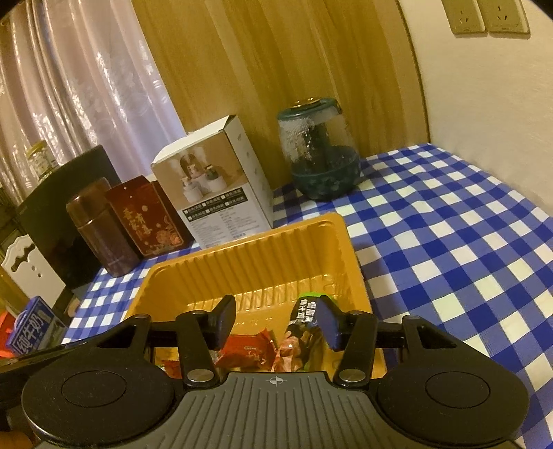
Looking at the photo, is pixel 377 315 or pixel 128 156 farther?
pixel 128 156

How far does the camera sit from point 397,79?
42.5cm

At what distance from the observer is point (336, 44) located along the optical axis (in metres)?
0.38

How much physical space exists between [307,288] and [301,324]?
2.96 inches

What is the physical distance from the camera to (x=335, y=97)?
0.45 meters

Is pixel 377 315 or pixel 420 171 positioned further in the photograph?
pixel 420 171

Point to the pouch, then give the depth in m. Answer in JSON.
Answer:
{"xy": [304, 316], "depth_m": 0.247}

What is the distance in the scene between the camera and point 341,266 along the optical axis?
9.45 inches

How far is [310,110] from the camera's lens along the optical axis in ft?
1.17

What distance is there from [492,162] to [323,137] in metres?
0.32

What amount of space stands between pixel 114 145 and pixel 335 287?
1.51m

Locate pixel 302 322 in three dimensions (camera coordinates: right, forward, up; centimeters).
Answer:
(2.4, 23.3, -7.9)

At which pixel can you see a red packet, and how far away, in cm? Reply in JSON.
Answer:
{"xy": [247, 350], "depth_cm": 22.2}

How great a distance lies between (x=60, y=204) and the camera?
0.57 metres

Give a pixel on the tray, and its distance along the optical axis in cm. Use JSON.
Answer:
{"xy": [241, 251], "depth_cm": 31.1}

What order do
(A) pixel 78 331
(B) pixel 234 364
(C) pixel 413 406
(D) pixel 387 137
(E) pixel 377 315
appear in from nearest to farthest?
(C) pixel 413 406, (B) pixel 234 364, (E) pixel 377 315, (A) pixel 78 331, (D) pixel 387 137

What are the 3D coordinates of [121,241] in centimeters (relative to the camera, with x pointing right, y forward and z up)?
(-32.1, 46.4, -0.7)

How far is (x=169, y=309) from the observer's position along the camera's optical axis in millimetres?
330

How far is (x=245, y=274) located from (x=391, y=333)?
0.838 ft

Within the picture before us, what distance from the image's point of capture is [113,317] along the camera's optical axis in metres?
0.38
